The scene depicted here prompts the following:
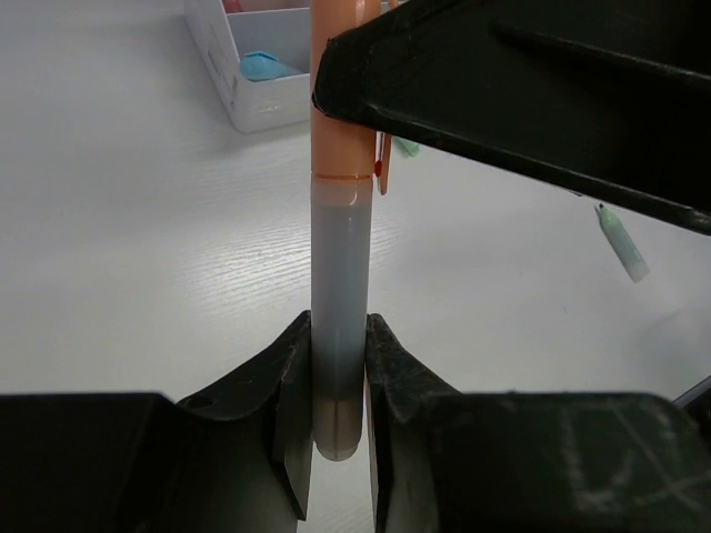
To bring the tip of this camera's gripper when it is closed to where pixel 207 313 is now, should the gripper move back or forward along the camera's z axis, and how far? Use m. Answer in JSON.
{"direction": "forward", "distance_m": 0.192}

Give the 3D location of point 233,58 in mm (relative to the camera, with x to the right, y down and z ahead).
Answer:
(-97, -166, 334)

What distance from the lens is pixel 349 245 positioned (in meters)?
0.099

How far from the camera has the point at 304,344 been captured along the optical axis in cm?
11.2

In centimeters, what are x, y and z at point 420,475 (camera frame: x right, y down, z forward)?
(0.4, 1.4, 3.1)

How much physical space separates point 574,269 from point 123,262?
465mm

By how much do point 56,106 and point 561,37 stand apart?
40.2 centimetres

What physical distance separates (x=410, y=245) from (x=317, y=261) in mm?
333

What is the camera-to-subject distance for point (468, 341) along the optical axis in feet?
1.379

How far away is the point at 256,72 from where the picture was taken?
0.333 meters

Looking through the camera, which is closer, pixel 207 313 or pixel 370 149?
pixel 370 149

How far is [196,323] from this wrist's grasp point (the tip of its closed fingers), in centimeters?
22.3

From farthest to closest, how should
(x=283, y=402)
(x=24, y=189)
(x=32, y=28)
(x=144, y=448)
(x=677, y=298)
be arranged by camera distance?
(x=677, y=298) → (x=32, y=28) → (x=24, y=189) → (x=283, y=402) → (x=144, y=448)

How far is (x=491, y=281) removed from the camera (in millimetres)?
453

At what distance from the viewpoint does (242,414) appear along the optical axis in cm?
4.1

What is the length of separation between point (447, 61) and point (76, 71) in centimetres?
40.3

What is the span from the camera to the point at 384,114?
8.0 cm

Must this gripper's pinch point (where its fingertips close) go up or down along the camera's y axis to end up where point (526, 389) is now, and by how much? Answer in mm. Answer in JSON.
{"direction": "down", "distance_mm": 99}

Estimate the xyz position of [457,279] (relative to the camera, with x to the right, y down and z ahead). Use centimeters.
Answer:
(9.9, 0.6, 43.9)

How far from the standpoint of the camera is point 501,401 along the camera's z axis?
0.034 m

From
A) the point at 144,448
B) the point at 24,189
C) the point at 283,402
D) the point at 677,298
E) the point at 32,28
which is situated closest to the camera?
the point at 144,448

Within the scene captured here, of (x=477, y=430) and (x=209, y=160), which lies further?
(x=209, y=160)

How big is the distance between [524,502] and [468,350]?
1.325ft

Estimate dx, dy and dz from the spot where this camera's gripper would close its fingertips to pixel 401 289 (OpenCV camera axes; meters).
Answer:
(0.046, -0.001, 0.262)

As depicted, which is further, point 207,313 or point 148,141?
point 148,141

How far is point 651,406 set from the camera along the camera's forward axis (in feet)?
0.120

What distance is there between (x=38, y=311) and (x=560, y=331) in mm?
473
